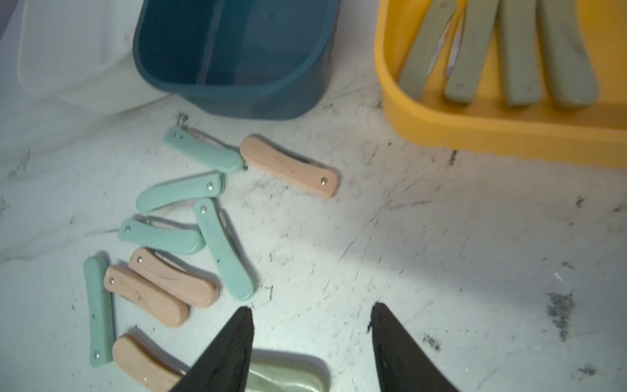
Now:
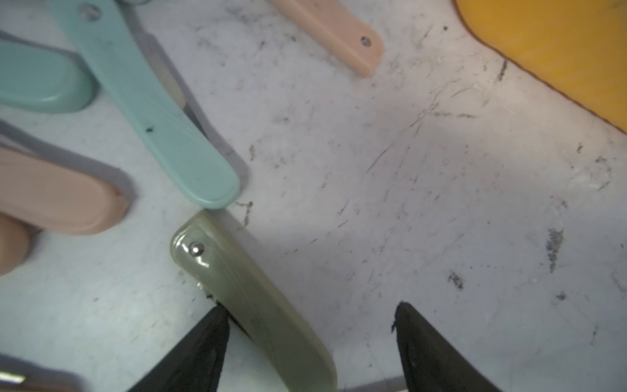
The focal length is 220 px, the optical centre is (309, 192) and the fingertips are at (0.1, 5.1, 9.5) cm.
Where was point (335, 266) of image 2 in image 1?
[325, 326]
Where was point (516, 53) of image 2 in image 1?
[457, 144]
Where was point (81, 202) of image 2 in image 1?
[202, 293]
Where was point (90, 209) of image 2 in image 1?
[205, 296]
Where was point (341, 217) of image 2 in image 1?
[325, 292]
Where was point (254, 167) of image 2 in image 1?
[272, 266]
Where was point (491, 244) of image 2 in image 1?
[467, 310]
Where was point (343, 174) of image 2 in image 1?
[324, 263]
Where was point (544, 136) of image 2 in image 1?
[518, 200]
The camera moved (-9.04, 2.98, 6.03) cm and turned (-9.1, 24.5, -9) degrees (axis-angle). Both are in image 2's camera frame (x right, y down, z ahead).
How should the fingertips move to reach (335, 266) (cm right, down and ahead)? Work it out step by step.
Match in image 1: (325, 326)
Lens distortion: small
Without the rotation = (325, 326) rotated by (9.1, -24.5, 9) degrees = (211, 284)
Disparity in x = 211 - 335 = -124 px
Pixels from centre = 211 - 309 = -98 px
Depth = (focal length × move right - pixels from centre × move ahead) / disparity = (220 × (-9.04) - (-98) × 6.03) / (-124) = (-1988.8 - (-590.94)) / (-124) = -1397.86 / (-124) = 11.3 cm
Right of the camera ≈ 1.3 cm
Down from the camera ≈ 3.5 cm
Offset = (right, down, depth) - fingertips = (1.3, 3.5, 11.3) - (0.1, 5.1, 9.5) = (1.2, -1.6, 1.8) cm
Would the fingertips close on that exact spot? no
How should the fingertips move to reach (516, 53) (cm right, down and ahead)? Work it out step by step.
Match in image 1: (457, 144)
Lens distortion: small
Without the rotation = (457, 144) rotated by (9.1, -24.5, 9) degrees = (356, 131)
Disparity in x = 356 - 516 = -160 px
Pixels from centre = 356 - 309 = 47 px
Depth = (focal length × move right - pixels from centre × move ahead) / disparity = (220 × (-9.04) - 47 × 6.03) / (-160) = (-1988.8 - 283.41) / (-160) = -2272.21 / (-160) = 14.2 cm
Right of the camera ≈ 13.4 cm
Down from the camera ≈ -8.4 cm
Offset = (right, down, depth) - fingertips = (13.4, -8.4, 14.2) - (0.1, 5.1, 9.5) = (13.3, -13.5, 4.7) cm
Would the fingertips close on that exact spot? no
